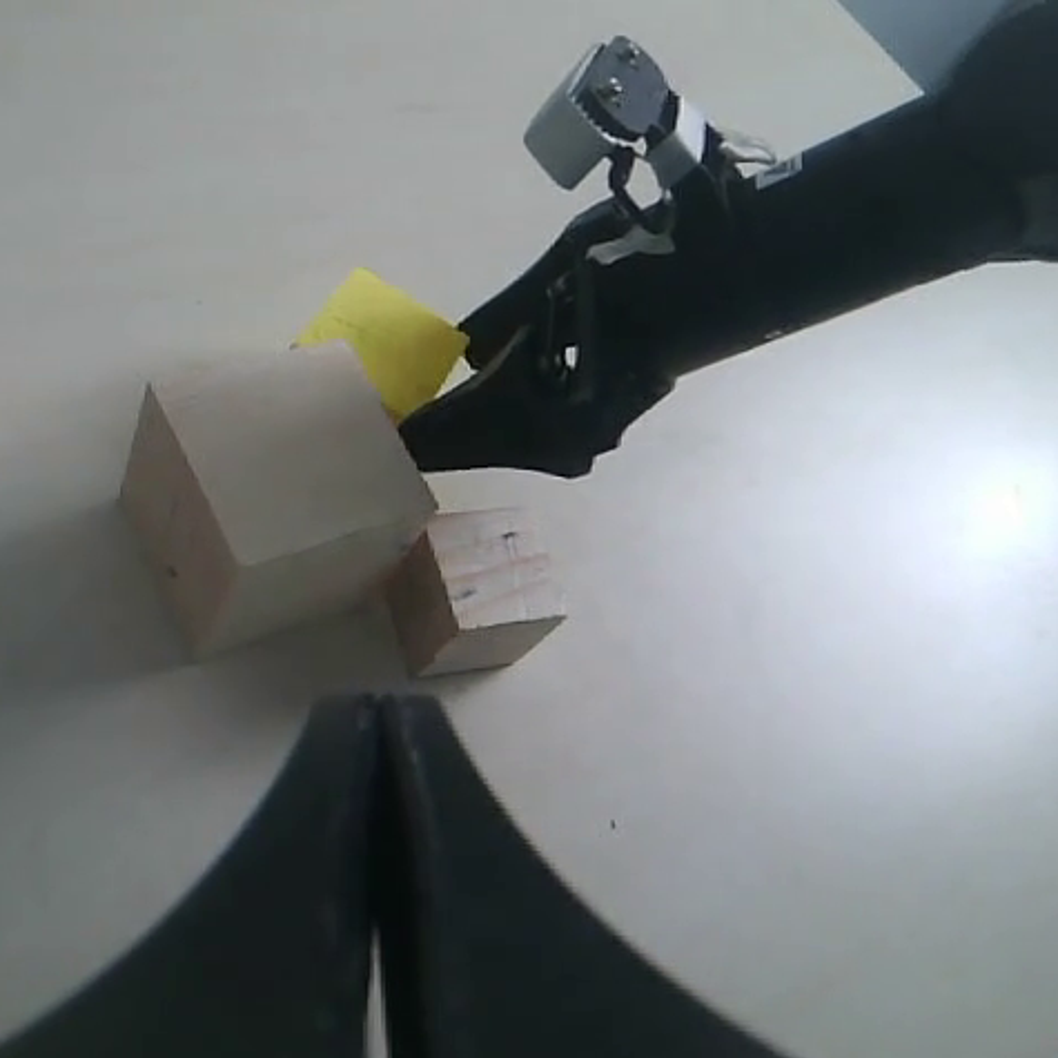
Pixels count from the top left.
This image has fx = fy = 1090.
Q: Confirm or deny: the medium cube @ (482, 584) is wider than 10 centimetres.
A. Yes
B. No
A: B
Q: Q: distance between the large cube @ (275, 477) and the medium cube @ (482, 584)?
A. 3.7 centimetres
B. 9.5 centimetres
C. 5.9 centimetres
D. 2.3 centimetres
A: B
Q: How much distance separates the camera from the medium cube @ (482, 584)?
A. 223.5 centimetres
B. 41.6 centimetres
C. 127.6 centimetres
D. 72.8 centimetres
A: B
